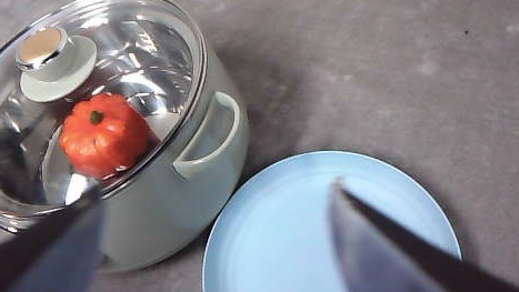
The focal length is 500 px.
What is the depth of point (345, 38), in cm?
55.2
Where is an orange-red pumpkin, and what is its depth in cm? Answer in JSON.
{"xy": [106, 133], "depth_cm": 45.0}
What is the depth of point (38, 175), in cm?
49.5
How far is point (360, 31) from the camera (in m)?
0.550
